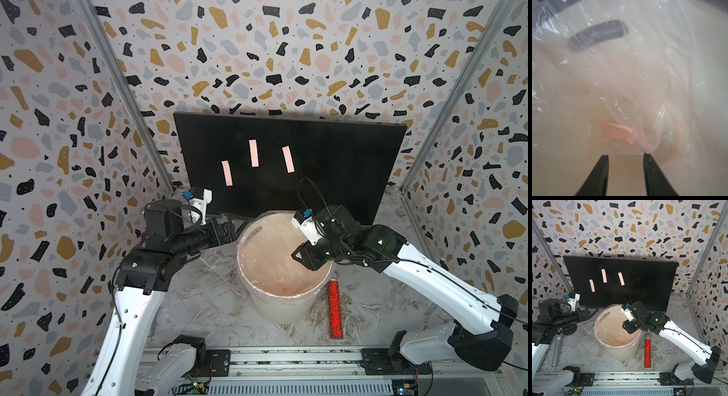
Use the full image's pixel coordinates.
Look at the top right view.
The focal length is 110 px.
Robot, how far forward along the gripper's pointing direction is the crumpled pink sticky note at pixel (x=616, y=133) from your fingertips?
Roughly 13.1cm
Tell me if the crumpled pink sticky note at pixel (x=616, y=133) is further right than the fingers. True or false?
False
